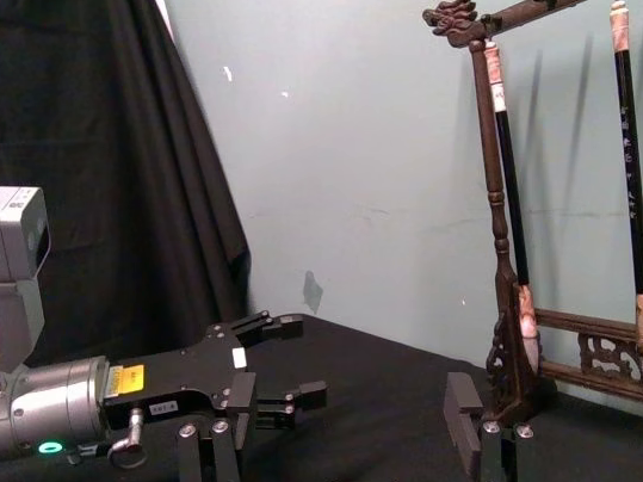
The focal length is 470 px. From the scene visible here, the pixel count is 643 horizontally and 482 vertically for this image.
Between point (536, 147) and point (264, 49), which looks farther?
point (264, 49)

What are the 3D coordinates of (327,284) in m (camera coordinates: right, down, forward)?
(0.010, 0.070, 0.760)

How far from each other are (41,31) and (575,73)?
0.860m

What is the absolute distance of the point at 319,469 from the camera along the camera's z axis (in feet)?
1.329

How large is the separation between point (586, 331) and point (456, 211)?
0.197 metres

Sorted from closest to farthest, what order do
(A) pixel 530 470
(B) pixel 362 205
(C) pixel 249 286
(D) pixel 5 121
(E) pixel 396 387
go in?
(A) pixel 530 470, (E) pixel 396 387, (B) pixel 362 205, (D) pixel 5 121, (C) pixel 249 286

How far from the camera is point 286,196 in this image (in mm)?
797

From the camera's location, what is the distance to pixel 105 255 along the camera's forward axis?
0.880 meters

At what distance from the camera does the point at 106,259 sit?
880 millimetres

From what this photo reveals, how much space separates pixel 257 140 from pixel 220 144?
0.161m

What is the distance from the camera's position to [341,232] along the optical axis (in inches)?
27.24

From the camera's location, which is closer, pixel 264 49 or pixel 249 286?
pixel 264 49

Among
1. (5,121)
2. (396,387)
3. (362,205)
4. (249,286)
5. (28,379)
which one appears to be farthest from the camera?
(249,286)

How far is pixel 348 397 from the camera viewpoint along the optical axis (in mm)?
513

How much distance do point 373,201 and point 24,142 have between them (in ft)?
2.018

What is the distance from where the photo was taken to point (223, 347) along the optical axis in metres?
0.342

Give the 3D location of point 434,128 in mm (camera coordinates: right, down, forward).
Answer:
(121, -121, 500)

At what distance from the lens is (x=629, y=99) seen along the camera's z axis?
27.3 centimetres

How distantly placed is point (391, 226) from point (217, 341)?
0.314 m

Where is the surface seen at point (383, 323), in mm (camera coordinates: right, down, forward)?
(87, 117, 660)

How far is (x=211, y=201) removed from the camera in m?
0.970

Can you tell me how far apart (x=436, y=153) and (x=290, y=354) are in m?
0.346

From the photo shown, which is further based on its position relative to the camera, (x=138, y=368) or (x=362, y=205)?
(x=362, y=205)
